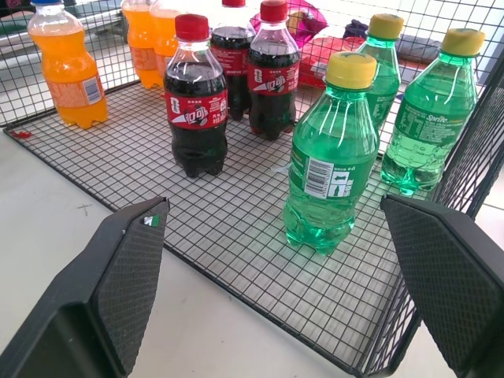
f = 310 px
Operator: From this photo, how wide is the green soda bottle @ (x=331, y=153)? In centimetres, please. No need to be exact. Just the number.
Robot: 6
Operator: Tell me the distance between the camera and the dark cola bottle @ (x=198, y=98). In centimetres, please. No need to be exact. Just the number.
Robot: 29
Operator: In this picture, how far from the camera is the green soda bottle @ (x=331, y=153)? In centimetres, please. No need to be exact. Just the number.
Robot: 21
